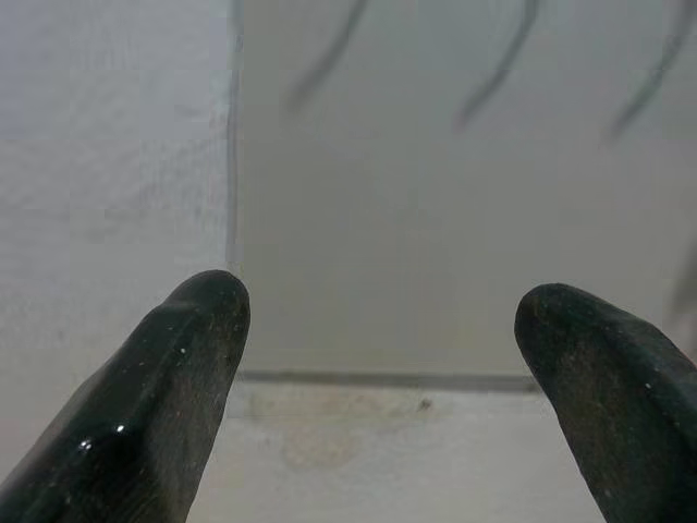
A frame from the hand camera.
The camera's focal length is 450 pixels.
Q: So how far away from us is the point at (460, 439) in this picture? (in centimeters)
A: 20.9 centimeters
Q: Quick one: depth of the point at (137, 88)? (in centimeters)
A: 14.4 centimeters
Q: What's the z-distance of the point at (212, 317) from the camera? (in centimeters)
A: 7.8 centimeters
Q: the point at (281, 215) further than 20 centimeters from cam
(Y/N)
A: N
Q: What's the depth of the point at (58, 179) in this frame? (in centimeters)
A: 14.9 centimeters
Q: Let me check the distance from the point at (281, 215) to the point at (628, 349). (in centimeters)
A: 12.0 centimeters
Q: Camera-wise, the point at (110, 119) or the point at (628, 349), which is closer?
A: The point at (628, 349)
